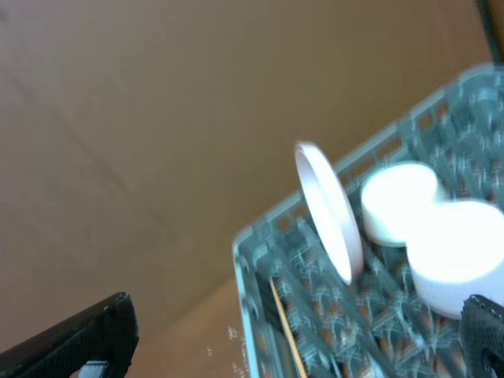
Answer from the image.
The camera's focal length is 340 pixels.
Input: Checking alignment with the small white dish at column 329, row 206: does the arm go left or right? Tell me briefly.
Output: It's right for the small white dish at column 329, row 206.
